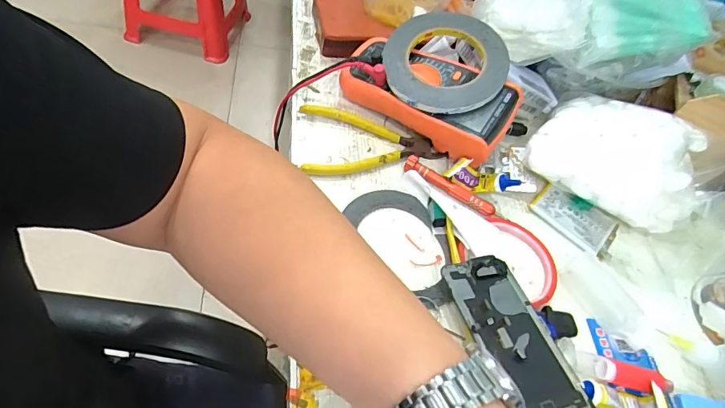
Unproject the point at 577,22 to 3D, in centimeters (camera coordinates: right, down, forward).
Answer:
(21.6, -18.2, 45.2)

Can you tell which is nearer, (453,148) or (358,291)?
(358,291)

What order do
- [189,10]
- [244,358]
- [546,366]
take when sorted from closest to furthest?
1. [546,366]
2. [244,358]
3. [189,10]

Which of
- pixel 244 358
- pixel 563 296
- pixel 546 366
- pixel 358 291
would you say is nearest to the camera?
pixel 358 291

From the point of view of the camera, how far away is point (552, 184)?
1.549ft

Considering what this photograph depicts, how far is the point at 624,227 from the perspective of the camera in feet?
1.526

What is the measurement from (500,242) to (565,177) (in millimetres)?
107

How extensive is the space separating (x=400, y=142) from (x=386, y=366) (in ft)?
0.988

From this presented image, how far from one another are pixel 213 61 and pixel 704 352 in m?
1.760

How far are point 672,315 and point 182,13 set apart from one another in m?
2.052

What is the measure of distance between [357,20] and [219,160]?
1.140 ft

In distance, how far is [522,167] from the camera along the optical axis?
0.470 meters

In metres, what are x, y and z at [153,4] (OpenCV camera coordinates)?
(-0.922, -0.880, 1.985)

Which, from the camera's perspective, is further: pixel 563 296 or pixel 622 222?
pixel 622 222

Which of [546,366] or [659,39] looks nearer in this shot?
[546,366]

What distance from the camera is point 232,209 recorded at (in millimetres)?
265

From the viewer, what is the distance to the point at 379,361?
0.693 feet

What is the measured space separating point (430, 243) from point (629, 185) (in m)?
0.212

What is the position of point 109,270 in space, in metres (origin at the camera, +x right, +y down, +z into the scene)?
(-0.232, 0.061, 0.412)

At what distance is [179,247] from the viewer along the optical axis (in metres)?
0.293

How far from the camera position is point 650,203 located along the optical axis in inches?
17.39

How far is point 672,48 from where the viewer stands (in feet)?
1.514

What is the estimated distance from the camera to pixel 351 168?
1.429 feet
